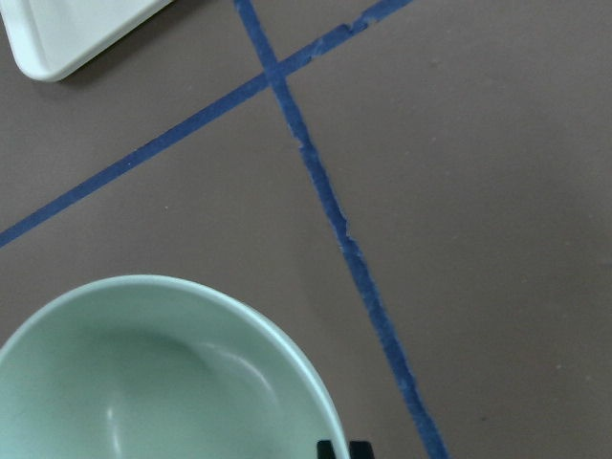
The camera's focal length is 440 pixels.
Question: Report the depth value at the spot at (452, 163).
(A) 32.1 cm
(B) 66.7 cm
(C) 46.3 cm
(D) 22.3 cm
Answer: D

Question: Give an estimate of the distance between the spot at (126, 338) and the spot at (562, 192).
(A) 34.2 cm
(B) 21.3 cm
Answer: B

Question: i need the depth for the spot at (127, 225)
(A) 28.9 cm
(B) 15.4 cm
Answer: A

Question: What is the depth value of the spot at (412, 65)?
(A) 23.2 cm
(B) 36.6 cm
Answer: A

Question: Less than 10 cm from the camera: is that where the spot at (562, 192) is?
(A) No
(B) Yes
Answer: A

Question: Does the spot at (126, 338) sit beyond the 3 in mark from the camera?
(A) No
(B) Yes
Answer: B

